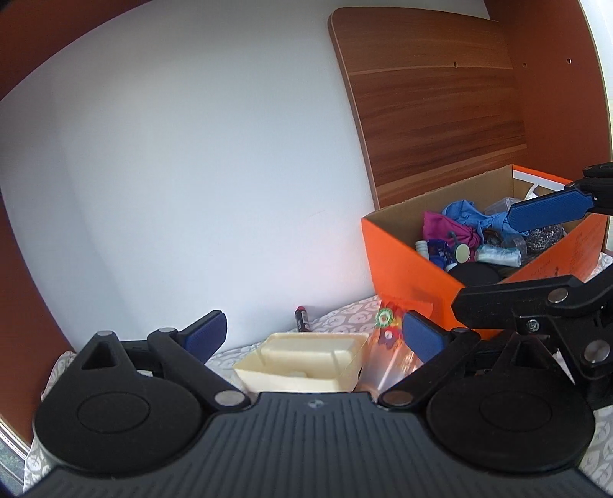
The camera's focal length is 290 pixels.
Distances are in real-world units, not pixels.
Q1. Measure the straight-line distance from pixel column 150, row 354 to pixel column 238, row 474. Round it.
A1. 0.06m.

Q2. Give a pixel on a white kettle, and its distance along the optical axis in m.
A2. This image doesn't seem to have a white kettle in it.

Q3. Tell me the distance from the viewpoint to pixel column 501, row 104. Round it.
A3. 0.33m.

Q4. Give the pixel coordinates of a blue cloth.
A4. column 466, row 214

